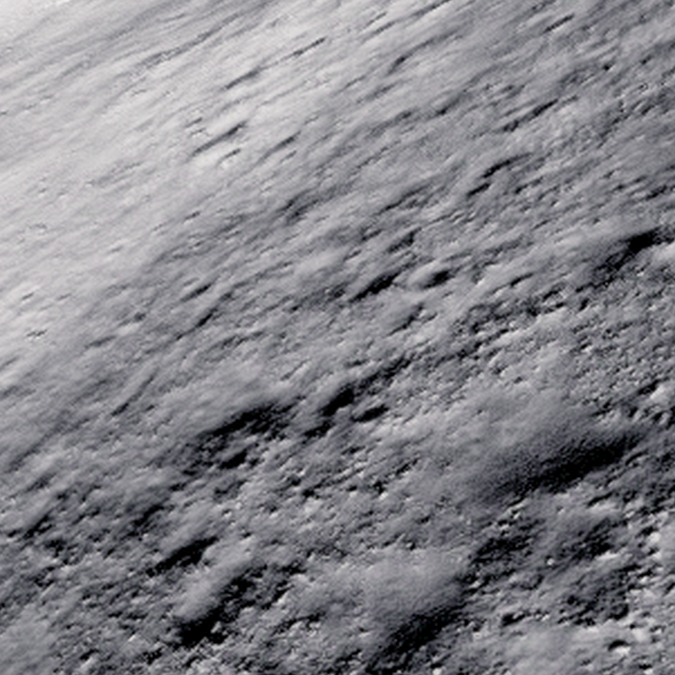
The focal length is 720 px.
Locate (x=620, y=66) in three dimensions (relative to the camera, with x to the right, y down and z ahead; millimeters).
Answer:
(3733, -3717, 10515)

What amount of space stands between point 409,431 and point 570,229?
9.80ft

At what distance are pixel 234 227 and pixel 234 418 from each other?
5590mm

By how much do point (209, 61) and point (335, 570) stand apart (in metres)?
19.6

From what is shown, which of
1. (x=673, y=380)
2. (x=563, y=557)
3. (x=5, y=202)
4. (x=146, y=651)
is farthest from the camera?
(x=5, y=202)

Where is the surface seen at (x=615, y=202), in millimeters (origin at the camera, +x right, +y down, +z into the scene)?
(2922, -1481, 8441)

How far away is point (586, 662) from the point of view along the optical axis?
16.6 ft

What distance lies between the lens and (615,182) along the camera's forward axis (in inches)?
342

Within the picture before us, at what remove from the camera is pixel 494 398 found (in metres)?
7.25

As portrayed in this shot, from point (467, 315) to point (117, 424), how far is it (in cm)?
560

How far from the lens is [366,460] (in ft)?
24.6

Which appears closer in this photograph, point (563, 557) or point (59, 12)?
point (563, 557)

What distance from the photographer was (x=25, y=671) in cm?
765

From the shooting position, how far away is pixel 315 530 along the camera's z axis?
7159 millimetres

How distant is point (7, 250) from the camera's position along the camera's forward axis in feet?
63.4

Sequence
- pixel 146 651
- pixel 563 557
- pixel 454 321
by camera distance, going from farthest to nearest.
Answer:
pixel 454 321 > pixel 146 651 > pixel 563 557

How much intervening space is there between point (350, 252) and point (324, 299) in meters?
0.99

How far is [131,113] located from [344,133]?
11.4m

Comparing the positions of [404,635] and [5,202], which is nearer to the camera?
[404,635]

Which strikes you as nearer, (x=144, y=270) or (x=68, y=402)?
(x=68, y=402)

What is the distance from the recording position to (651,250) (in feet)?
25.0

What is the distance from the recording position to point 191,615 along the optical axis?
279 inches

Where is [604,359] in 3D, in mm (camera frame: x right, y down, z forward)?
(2273, 180, 6910)
